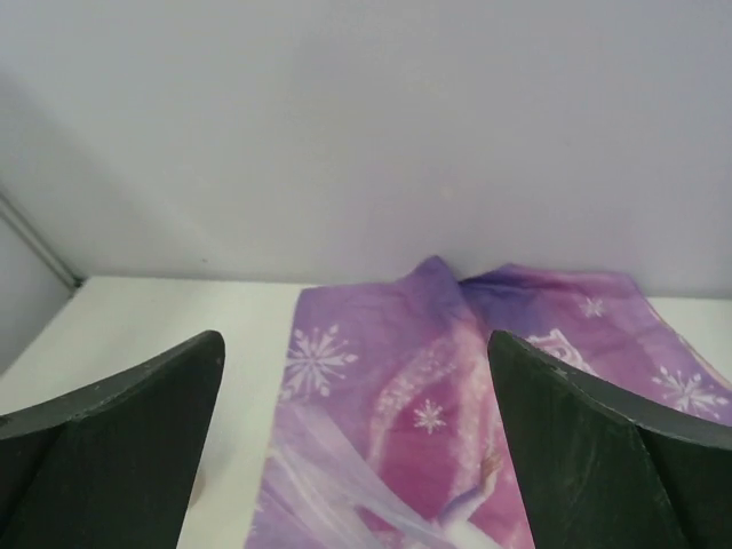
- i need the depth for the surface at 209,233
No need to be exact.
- 0.74 m
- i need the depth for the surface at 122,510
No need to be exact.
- 0.09 m
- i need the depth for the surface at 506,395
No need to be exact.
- 0.13 m
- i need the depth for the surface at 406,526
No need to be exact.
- 0.45 m
